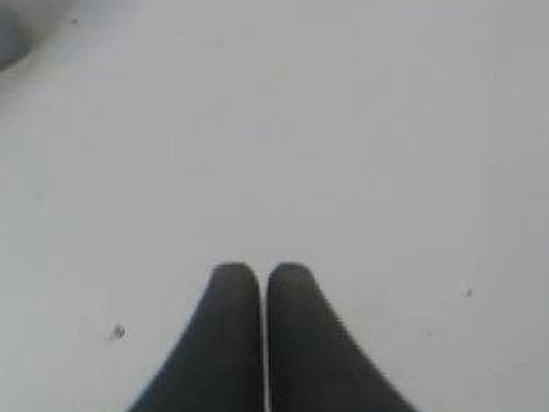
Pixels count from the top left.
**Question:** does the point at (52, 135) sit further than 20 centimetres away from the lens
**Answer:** yes

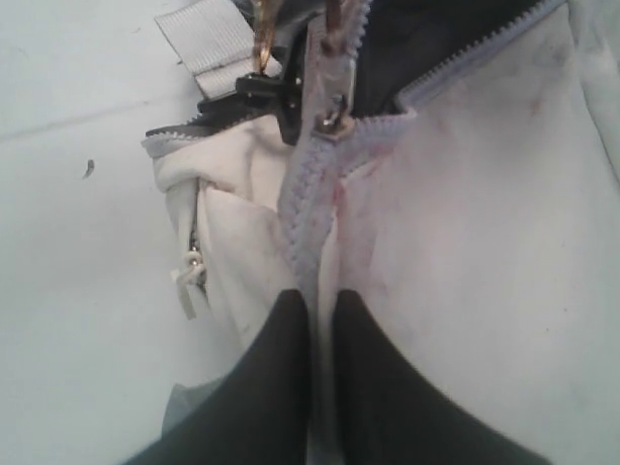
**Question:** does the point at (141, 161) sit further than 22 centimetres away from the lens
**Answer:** yes

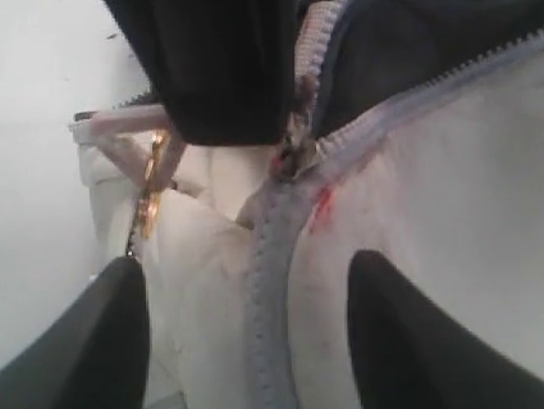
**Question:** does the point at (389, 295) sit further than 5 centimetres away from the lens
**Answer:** yes

